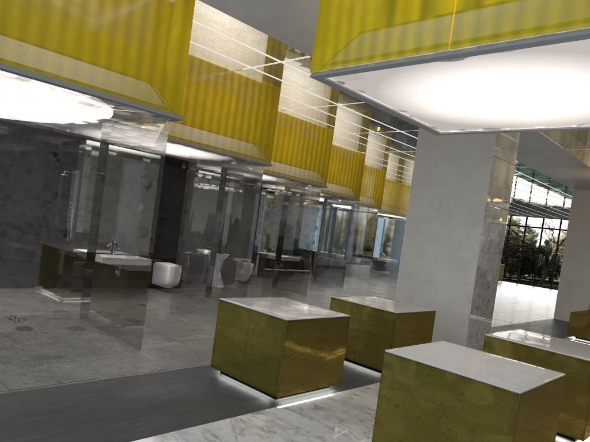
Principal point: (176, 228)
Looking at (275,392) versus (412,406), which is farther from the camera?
(275,392)

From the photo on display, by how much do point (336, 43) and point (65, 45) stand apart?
3.50 m

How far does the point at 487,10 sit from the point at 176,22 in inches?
181

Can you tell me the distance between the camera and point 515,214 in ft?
138

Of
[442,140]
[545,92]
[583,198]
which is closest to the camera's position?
[545,92]

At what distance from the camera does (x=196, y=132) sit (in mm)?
11092

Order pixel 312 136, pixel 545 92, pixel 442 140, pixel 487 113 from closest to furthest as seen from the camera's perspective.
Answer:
pixel 545 92 < pixel 487 113 < pixel 442 140 < pixel 312 136

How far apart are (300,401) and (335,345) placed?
3.43 feet

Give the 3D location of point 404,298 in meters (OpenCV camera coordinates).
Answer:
(5.27, 1.61, 11.34)

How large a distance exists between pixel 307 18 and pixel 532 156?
1160cm

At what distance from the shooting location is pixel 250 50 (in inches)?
403

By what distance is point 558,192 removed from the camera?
25371 mm

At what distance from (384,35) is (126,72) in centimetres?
366

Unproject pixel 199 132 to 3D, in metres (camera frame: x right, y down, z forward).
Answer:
(0.54, -2.19, 11.13)

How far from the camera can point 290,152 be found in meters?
15.7

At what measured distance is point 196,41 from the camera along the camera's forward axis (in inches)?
399

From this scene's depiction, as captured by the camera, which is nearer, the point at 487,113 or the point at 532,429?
the point at 532,429

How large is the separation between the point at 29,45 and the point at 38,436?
185 inches

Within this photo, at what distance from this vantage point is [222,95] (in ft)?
37.6

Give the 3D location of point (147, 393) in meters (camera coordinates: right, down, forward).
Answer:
(-0.37, 2.12, 6.30)

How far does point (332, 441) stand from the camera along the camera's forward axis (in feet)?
18.4

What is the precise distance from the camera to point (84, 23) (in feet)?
22.3
